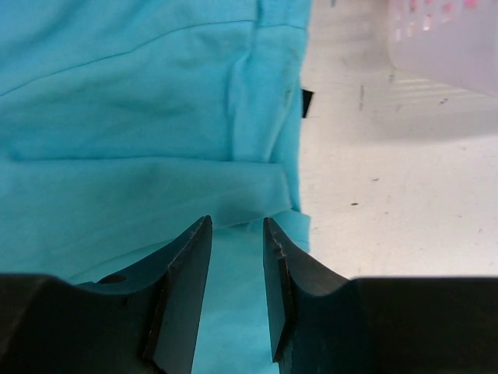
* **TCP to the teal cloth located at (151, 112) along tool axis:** 5 cm.
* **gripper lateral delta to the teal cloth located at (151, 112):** 4 cm left.
